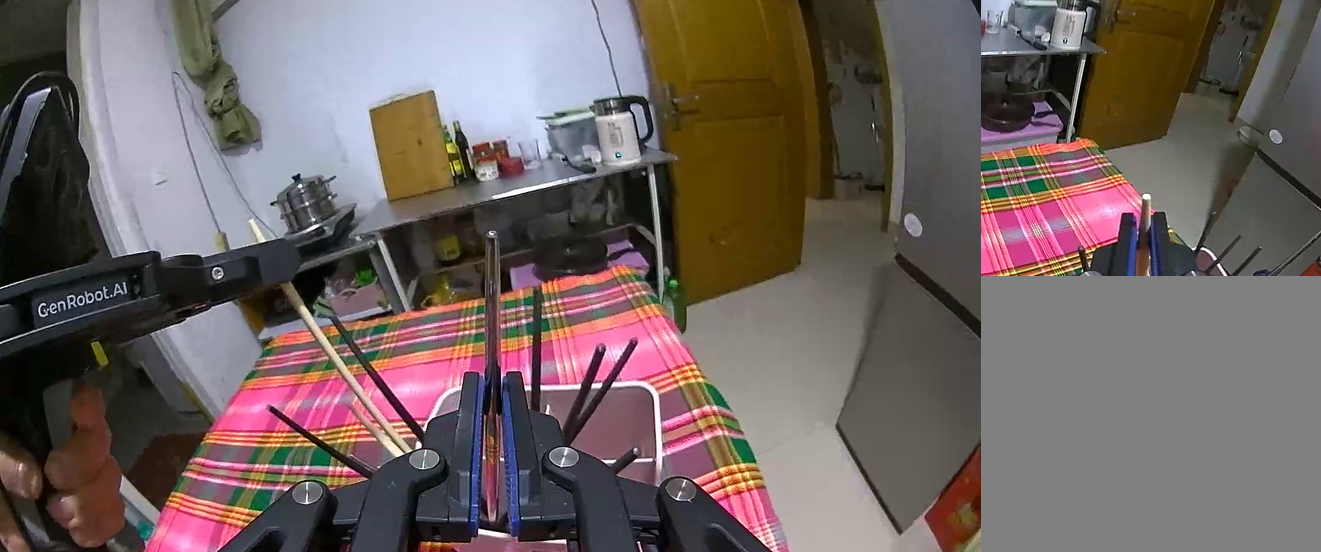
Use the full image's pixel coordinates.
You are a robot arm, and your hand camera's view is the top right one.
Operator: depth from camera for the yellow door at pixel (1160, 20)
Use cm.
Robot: approx. 160.7 cm
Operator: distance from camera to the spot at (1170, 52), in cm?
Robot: approx. 181.5 cm
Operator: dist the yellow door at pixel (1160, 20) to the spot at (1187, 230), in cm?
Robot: approx. 119.6 cm
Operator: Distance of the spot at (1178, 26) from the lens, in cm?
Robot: approx. 174.2 cm
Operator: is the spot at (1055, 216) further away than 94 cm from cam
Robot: no
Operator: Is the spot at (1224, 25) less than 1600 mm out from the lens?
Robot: no
